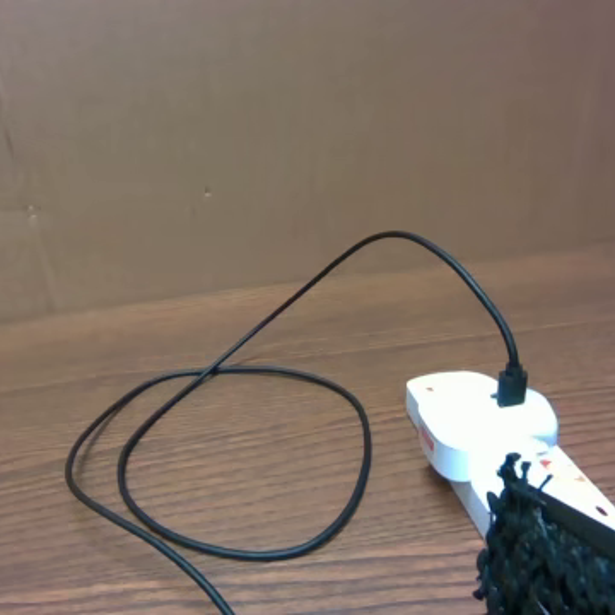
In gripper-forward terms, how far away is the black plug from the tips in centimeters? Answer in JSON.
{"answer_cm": 18.4}
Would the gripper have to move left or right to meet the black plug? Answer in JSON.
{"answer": "right"}
